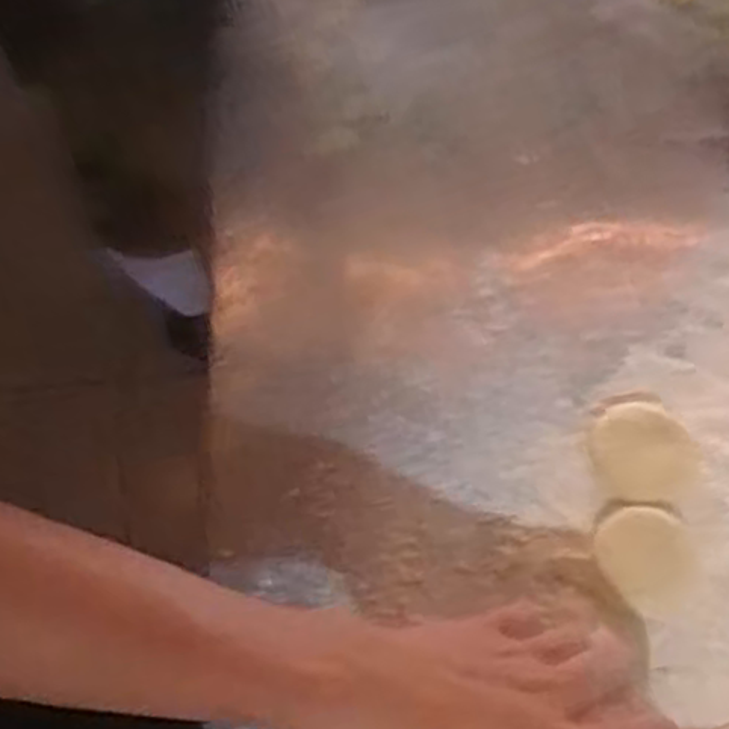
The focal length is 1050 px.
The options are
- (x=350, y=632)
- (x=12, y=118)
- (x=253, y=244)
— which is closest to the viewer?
(x=350, y=632)

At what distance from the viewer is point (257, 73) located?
0.641 m

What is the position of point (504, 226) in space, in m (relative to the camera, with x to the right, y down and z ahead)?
(0.082, -0.081, 0.613)

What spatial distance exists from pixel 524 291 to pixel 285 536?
19.3 centimetres

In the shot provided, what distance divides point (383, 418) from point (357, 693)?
0.671ft

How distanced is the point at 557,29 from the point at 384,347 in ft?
0.808

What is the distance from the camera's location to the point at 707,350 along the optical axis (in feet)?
1.858

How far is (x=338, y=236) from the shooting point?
23.91 inches

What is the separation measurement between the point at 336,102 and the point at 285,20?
0.080 meters

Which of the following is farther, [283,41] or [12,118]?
[12,118]

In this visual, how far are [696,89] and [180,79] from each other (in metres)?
0.524

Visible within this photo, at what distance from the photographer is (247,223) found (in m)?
0.607

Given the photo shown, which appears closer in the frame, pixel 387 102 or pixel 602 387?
pixel 602 387

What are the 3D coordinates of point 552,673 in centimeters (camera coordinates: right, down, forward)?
(7.6, 12.5, 42.2)

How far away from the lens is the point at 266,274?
0.599m

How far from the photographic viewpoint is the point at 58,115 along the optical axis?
1070mm

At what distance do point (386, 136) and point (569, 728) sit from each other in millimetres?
365

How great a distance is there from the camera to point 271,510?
0.538m

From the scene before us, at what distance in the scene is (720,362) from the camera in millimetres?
563

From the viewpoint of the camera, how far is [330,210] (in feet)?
2.014

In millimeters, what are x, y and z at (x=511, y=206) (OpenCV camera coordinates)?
(88, -94, 620)

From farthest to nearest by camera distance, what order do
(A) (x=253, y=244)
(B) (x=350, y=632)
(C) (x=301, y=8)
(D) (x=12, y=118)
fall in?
(D) (x=12, y=118)
(C) (x=301, y=8)
(A) (x=253, y=244)
(B) (x=350, y=632)

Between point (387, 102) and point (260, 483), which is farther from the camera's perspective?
point (387, 102)
